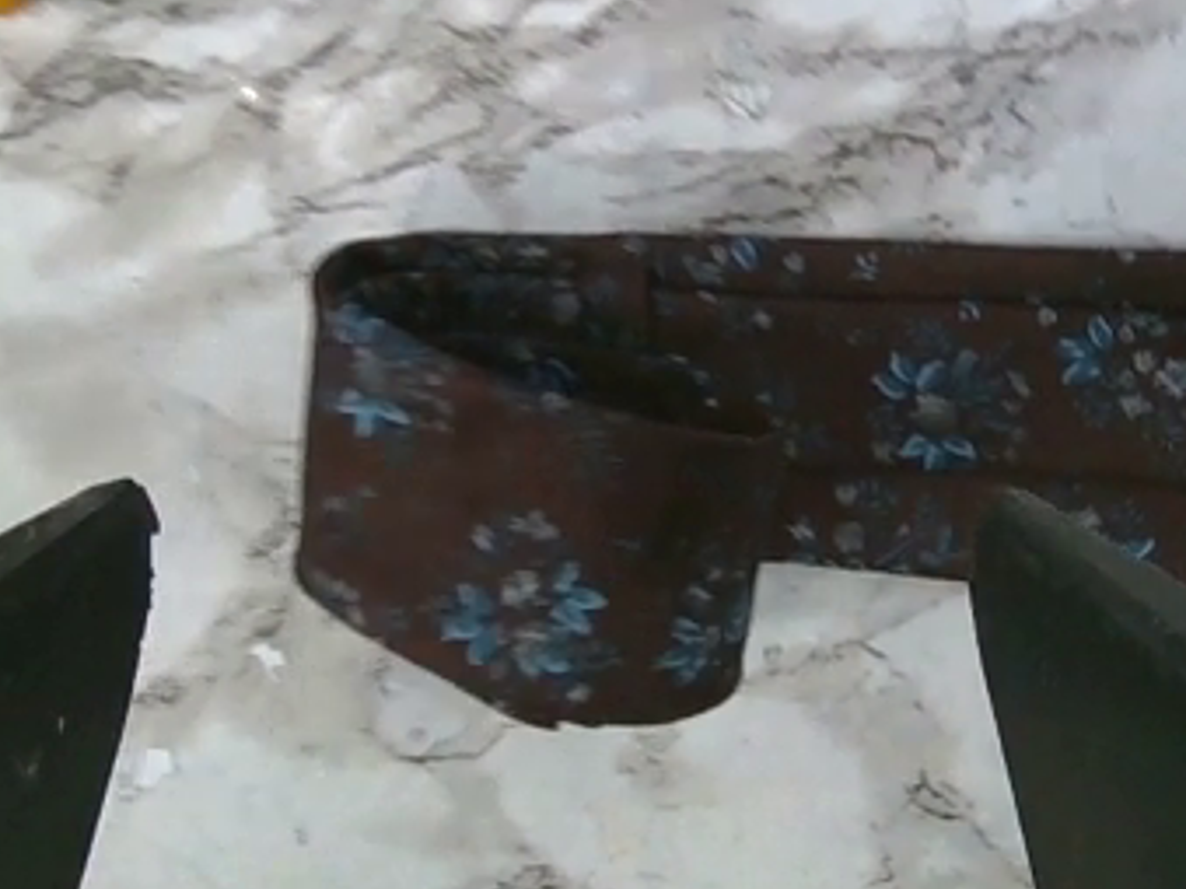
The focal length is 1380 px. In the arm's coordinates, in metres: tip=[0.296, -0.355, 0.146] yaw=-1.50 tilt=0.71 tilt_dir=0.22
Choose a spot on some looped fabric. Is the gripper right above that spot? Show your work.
Looped fabric: at (565, 432)
Going straight down, the gripper lands at: (666, 338)
Offset right in the image ≈ -0.010 m
Offset up in the image ≈ -0.006 m
Image right, in the arm's axes = (cos(yaw), sin(yaw)) = (cos(-1.50), sin(-1.50)) = (0.071, -0.997)
Image up, in the arm's axes = (-sin(yaw), cos(yaw)) = (0.997, 0.071)
Move = offset right × image right + offset up × image up = -0.010 × (0.071, -0.997) + (-0.006) × (0.997, 0.071) = (-0.007, 0.010) m
Goal = tip + move = (0.296, -0.355) + (-0.007, 0.010) = (0.289, -0.345) m
Length of the move = √((-0.007)² + 0.010²) = 0.012 m
Lined up (within 0.02 m)? 0.012 < 0.02, so yes
